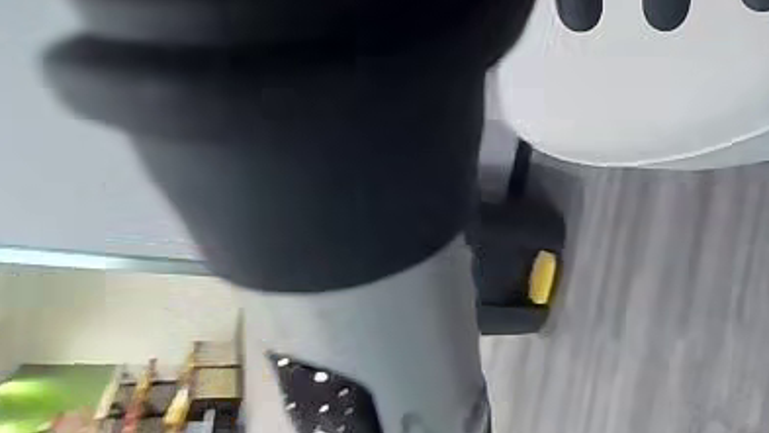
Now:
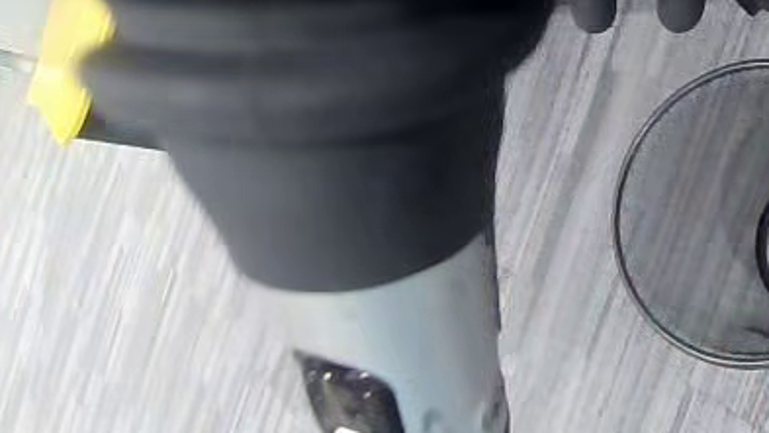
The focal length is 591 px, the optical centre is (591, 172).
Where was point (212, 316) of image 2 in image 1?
out of view
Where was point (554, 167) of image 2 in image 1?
out of view
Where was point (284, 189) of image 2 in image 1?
on the gripper
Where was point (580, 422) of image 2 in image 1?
out of view
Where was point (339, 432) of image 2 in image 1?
on the gripper
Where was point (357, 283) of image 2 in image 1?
on the gripper
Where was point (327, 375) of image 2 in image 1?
on the gripper
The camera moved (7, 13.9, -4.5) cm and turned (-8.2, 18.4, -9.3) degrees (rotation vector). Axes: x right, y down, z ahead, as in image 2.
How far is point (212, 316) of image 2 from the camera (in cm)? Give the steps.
In image 1: out of view, so can't triangulate
Depth by eye ≈ 151.4 cm
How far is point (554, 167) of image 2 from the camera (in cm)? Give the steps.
In image 1: out of view, so can't triangulate
Depth by eye ≈ 91.0 cm
